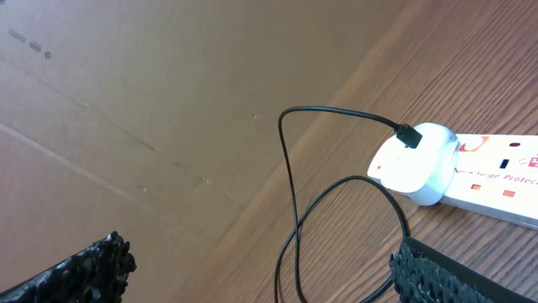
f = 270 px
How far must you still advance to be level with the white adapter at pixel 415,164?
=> 143 millimetres
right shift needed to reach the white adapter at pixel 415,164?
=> yes
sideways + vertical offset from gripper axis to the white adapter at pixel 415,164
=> 131 millimetres right, then 40 millimetres down
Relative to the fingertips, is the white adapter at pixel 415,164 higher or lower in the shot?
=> higher
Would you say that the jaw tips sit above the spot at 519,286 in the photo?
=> yes
